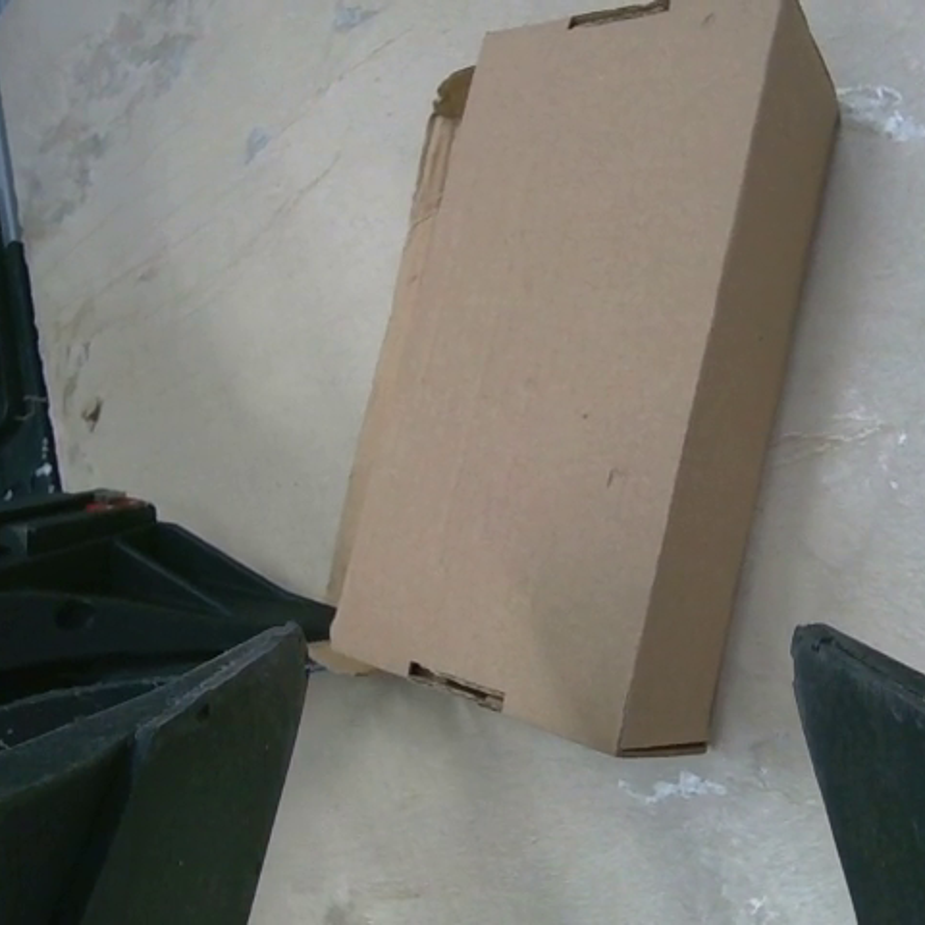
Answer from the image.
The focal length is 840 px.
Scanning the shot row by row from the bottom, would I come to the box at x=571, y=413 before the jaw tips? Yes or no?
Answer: No
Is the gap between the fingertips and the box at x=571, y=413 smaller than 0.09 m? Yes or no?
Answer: Yes
